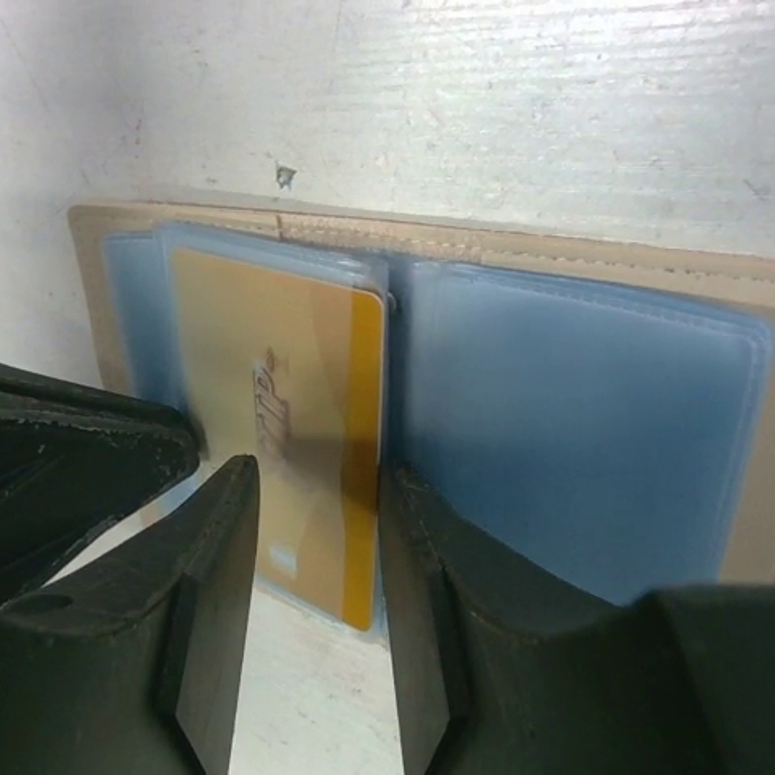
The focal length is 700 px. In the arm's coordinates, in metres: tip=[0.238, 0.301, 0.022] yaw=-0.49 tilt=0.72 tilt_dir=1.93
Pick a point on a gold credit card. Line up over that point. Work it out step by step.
Gold credit card: at (281, 331)
Where the gripper would land: (337, 456)
Gap right in the picture ≈ -0.015 m
Gap up in the picture ≈ 0.025 m
Picture right, in the arm's axes = (cos(yaw), sin(yaw)) = (cos(-0.49), sin(-0.49)) = (0.882, -0.471)
Picture up, in the arm's axes = (-sin(yaw), cos(yaw)) = (0.471, 0.882)
Move = gap right × picture right + gap up × picture up = -0.015 × (0.882, -0.471) + 0.025 × (0.471, 0.882) = (-0.001, 0.029) m
New position = tip + move = (0.238, 0.301) + (-0.001, 0.029) = (0.237, 0.330) m
Distance to move = √((-0.001)² + 0.029²) = 0.029 m
Lined up to begin with (within 0.02 m)? 0.029 ≥ 0.02, so no
